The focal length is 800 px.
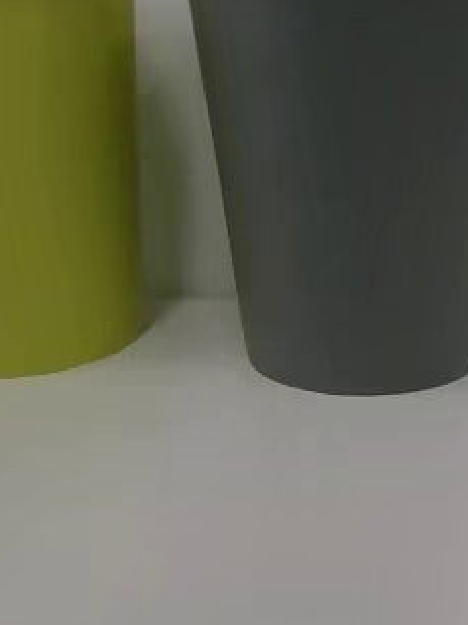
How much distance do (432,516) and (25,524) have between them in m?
0.180

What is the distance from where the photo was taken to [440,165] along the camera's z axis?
413 mm

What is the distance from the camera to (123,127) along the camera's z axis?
526 millimetres

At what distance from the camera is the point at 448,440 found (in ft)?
1.303

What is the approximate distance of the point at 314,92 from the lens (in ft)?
1.325

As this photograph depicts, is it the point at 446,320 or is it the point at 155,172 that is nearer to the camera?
the point at 446,320

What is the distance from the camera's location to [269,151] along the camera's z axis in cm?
42.9

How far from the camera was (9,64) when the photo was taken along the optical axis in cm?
46.4

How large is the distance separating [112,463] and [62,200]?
0.176m

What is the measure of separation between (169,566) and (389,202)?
0.217 metres

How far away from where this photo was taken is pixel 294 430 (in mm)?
424

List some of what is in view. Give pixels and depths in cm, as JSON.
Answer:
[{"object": "gray bin", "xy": [367, 165], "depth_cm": 41.2}, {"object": "light green bin", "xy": [3, 165], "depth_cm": 48.1}]

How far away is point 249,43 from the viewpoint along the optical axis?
41.1cm

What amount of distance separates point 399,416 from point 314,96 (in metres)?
0.171

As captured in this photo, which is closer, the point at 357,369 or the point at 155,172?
the point at 357,369

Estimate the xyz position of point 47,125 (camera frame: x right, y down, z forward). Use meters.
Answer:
(-0.104, -0.104, 0.483)

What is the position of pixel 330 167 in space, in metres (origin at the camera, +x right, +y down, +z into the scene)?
(0.050, -0.072, 0.417)

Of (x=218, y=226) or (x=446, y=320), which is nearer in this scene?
(x=446, y=320)
